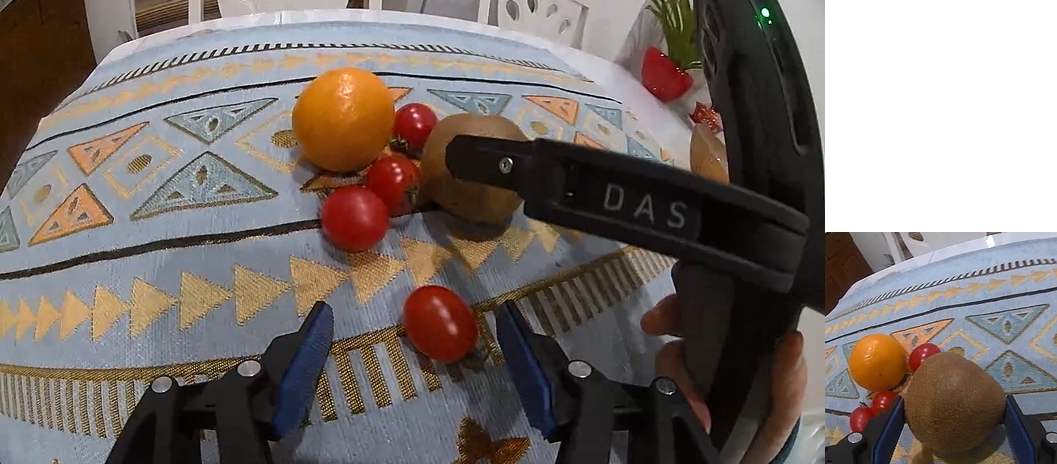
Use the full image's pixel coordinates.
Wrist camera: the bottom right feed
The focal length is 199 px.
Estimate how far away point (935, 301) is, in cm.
24.3
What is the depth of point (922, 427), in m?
0.10
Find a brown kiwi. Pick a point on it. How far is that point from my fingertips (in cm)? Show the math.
Where the fingertips would meet: at (954, 404), depth ≈ 12.9 cm
Brown kiwi: at (955, 404), depth ≈ 9.2 cm
Forward = object depth − fingertip depth = 9.2 − 12.9 = -3.7 cm
Right of the fingertips ≈ 0.0 cm
Down from the fingertips ≈ -1.0 cm
Straight-line distance = √(forward² + right² + down²) = √((-3.7)² + 0.0² + (-1.0)²) = 3.8 cm
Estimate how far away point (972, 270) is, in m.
0.28
